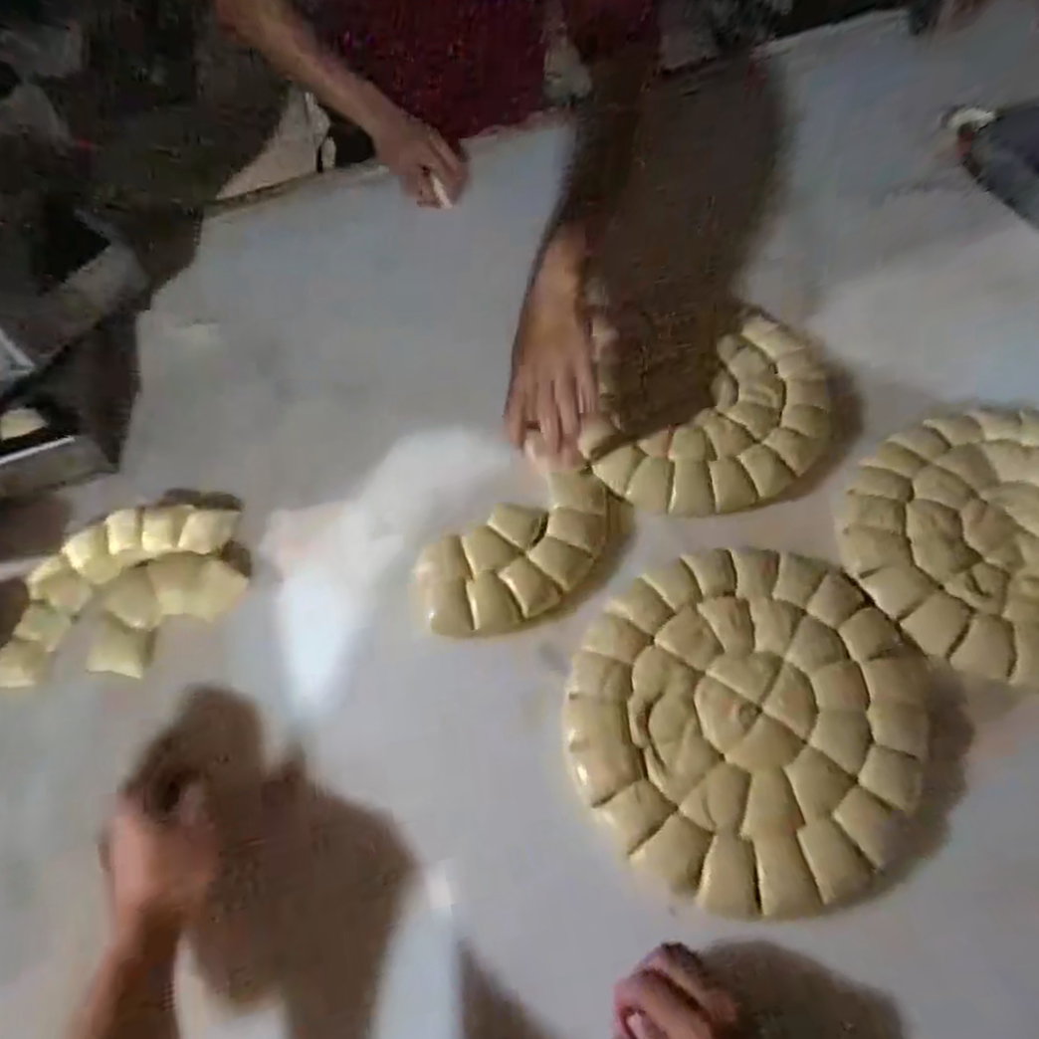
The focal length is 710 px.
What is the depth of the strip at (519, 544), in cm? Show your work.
Opposite edges: (421, 614), (622, 504)
Actual span ≈ 20.5 cm
Apparent span = √((622 − 421)² + (614 − 504)²) = 229 px
Depth = focal length × actual span / apparent span = 710 × 20.5 / 229 = 63.6 cm
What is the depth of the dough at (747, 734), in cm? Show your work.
Opposite edges: (747, 548), (747, 919)
Actual span ≈ 28.8 cm
Apparent span = 919 − 548 = 371 px
Depth = focal length × actual span / apparent span = 710 × 28.8 / 371 = 55.1 cm
